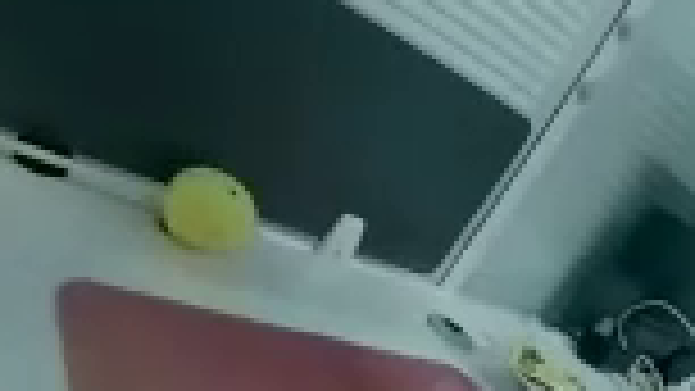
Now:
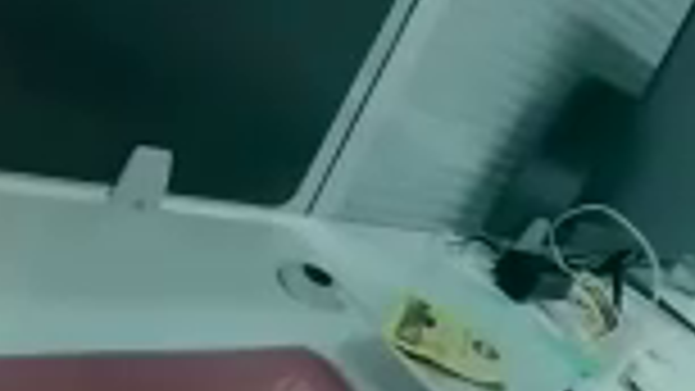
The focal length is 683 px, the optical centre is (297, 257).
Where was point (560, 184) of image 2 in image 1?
[626, 292]
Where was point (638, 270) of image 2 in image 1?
[685, 371]
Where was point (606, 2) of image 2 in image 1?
[675, 150]
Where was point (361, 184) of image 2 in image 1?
[478, 272]
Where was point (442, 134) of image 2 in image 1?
[540, 245]
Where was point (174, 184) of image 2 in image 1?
[361, 247]
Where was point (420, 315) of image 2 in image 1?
[532, 356]
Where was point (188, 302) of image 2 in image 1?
[377, 325]
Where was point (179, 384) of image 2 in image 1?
[384, 370]
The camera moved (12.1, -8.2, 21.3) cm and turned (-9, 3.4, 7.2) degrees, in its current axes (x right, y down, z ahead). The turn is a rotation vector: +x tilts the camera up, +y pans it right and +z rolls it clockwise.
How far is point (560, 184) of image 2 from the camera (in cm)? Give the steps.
In image 1: (626, 292)
Lens distortion: too large to triangulate
Depth by eye ≈ 80.2 cm
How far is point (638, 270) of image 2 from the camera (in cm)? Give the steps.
In image 1: (685, 371)
Lens distortion: too large to triangulate
Depth by eye ≈ 100.3 cm
